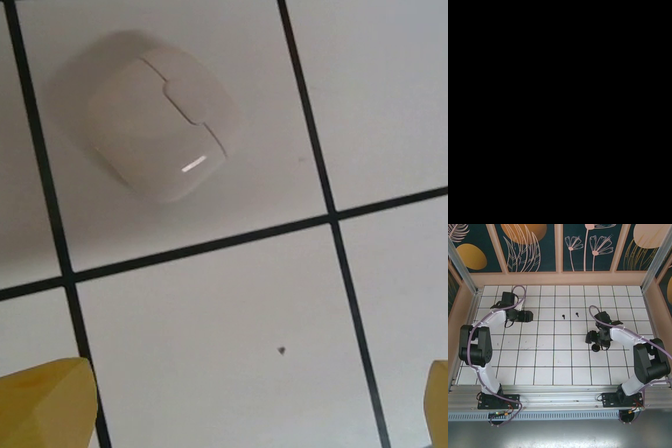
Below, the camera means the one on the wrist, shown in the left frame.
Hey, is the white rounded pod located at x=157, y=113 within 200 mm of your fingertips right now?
yes
